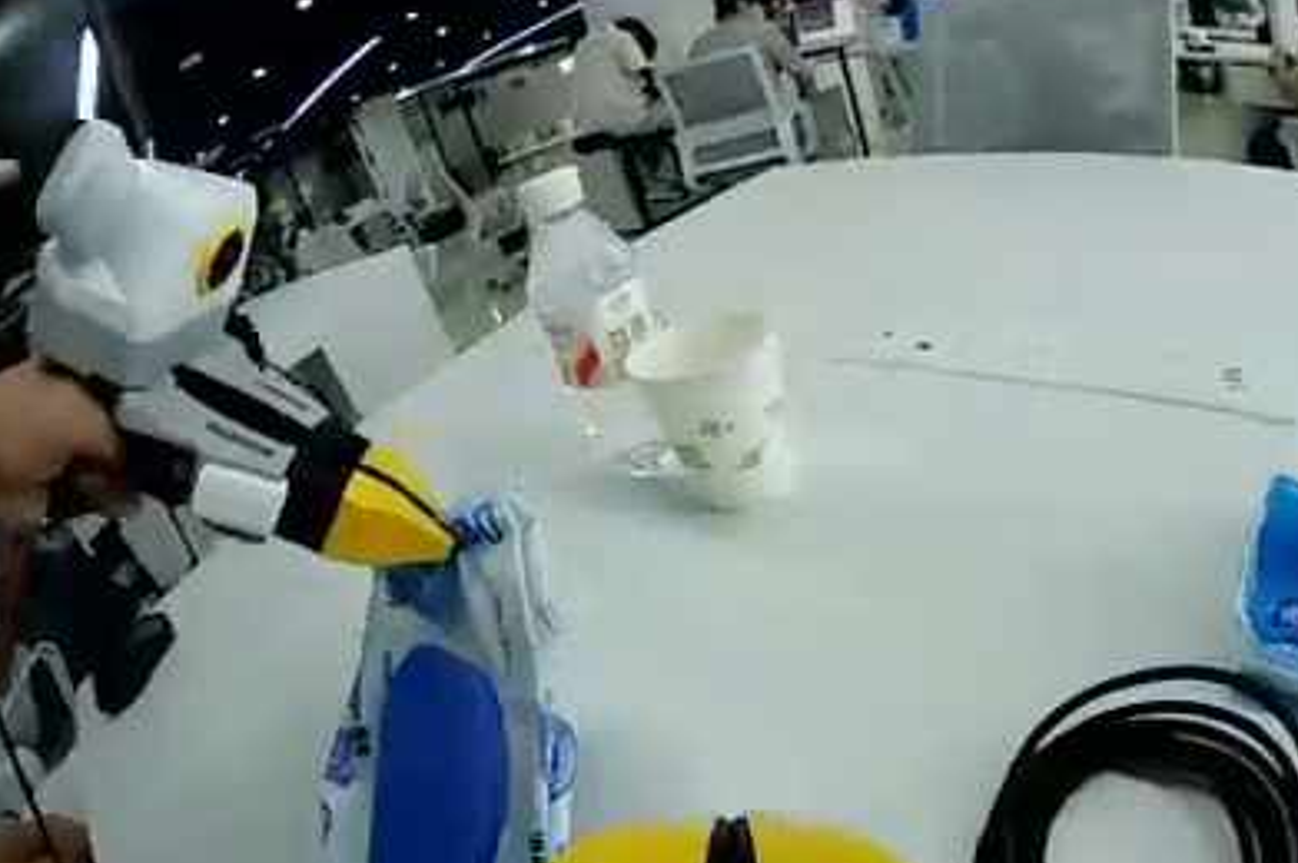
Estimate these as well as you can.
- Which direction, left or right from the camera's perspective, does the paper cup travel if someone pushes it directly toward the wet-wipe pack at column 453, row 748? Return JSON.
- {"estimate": "left"}
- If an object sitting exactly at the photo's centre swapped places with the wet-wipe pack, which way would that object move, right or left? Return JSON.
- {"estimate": "left"}
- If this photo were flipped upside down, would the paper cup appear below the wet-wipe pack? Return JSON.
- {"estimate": "yes"}
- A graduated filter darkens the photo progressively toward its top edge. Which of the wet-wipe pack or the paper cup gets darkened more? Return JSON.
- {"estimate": "the paper cup"}
